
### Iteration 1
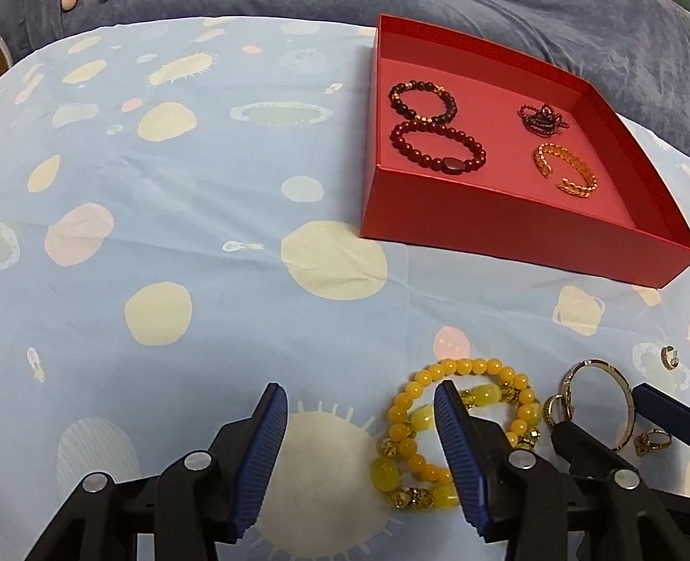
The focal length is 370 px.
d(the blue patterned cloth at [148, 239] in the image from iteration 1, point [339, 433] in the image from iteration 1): 13.5 cm
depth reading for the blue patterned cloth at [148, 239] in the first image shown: 17.4 cm

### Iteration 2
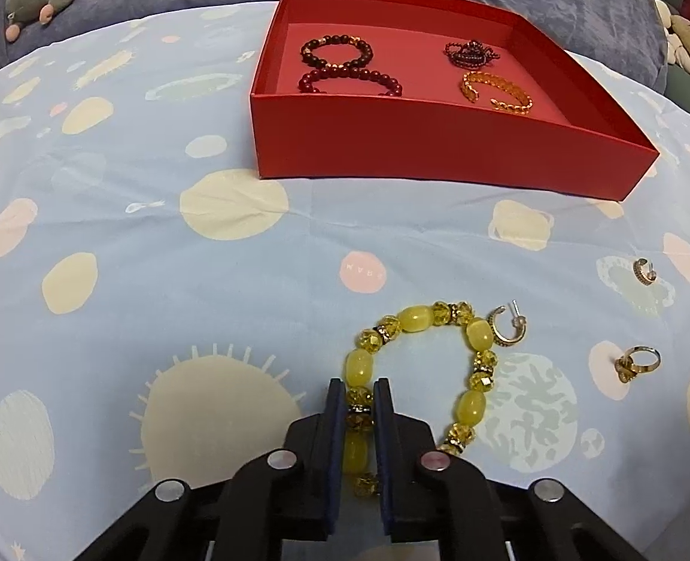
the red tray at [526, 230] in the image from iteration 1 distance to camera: 17.3 cm
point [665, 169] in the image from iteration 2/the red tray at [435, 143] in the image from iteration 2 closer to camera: the red tray at [435, 143] in the image from iteration 2

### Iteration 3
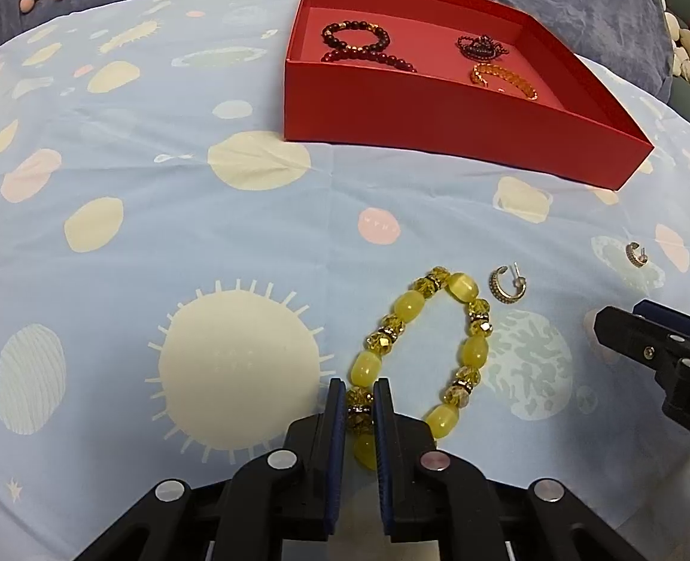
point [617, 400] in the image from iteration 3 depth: 13.4 cm
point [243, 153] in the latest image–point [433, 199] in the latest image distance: 9.9 cm

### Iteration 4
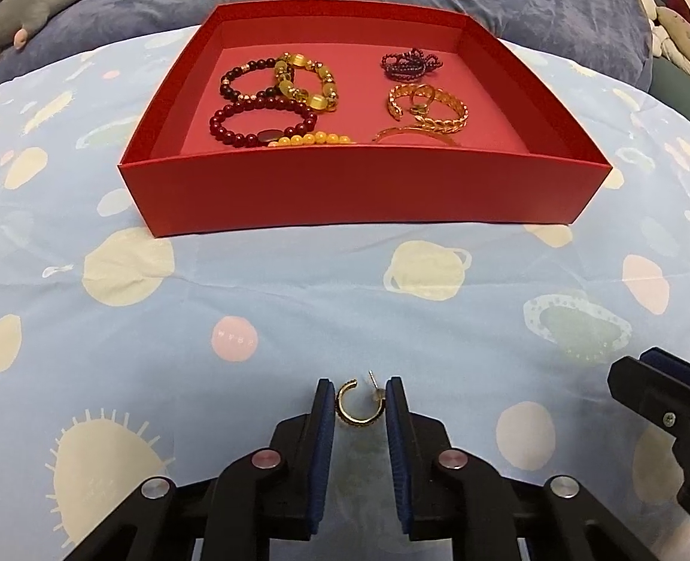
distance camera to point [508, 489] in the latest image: 6.3 cm

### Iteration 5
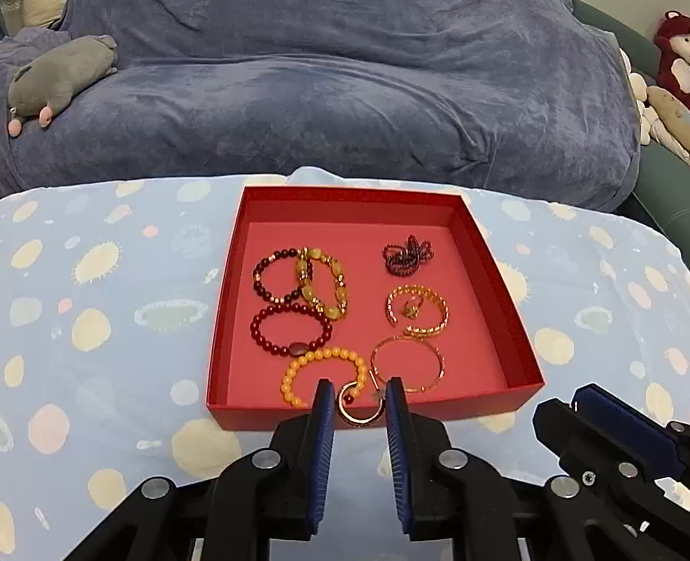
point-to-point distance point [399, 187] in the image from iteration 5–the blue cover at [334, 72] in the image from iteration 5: 61.8 cm
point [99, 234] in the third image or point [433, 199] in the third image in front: point [99, 234] in the third image

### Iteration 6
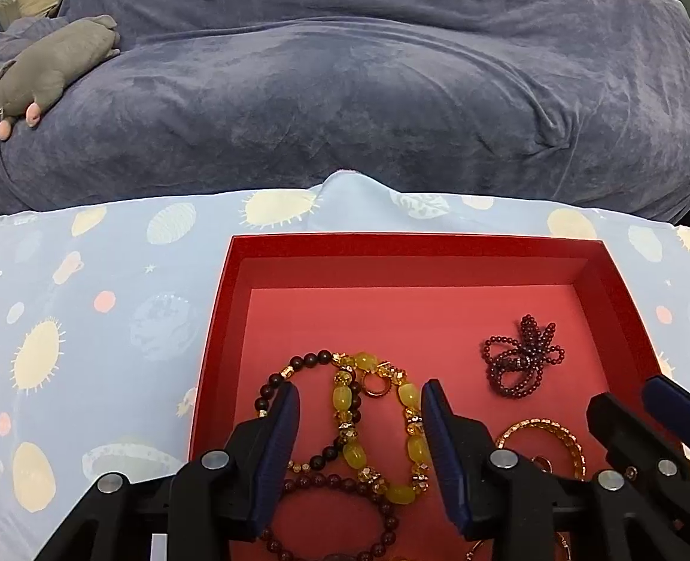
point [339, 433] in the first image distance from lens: 13.9 cm
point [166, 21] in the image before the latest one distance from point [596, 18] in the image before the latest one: 181.4 cm
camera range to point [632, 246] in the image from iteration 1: 17.1 cm
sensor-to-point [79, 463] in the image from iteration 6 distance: 16.0 cm
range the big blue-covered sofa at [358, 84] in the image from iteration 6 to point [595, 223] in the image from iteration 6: 48.3 cm
